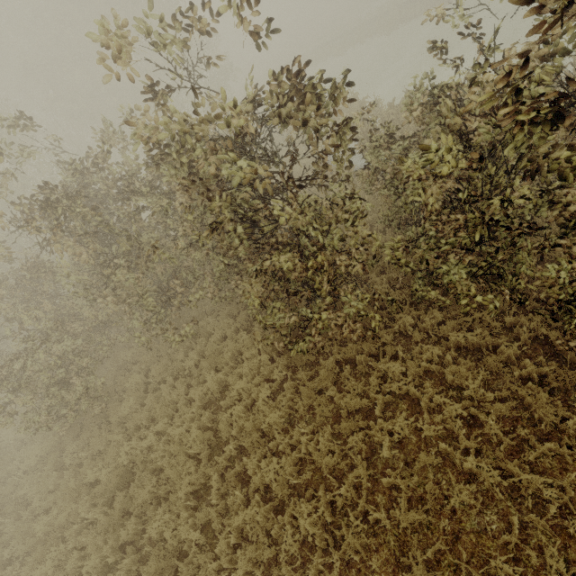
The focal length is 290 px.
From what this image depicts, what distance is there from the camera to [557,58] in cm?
369

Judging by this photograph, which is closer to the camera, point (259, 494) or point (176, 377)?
point (259, 494)

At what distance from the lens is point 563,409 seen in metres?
4.70

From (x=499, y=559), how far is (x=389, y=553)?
1634 mm

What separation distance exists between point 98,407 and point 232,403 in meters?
4.99

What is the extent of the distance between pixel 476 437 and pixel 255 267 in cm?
520

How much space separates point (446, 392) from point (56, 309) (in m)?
12.1

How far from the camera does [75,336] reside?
10.3 m

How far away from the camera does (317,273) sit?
6180mm

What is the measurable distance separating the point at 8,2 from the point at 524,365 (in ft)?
111

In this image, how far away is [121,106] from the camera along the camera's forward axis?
23.0 ft

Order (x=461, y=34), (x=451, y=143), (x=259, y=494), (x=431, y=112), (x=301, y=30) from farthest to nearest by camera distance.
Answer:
(x=301, y=30) > (x=259, y=494) > (x=431, y=112) > (x=461, y=34) > (x=451, y=143)

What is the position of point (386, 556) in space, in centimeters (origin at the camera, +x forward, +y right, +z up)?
(486, 166, -453)

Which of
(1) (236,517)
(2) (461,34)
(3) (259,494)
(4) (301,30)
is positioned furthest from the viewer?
(4) (301,30)

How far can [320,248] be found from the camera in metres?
5.44

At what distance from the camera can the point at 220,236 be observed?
504 centimetres

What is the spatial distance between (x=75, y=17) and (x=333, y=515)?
3084cm

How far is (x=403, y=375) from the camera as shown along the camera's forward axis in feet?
22.0

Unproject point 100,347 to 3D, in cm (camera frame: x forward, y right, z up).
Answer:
(1055, -688, -219)

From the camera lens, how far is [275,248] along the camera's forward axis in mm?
5652

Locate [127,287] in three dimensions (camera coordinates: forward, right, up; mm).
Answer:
(8617, -4807, 13)

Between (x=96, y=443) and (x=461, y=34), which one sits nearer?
(x=461, y=34)

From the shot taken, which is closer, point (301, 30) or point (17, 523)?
point (17, 523)
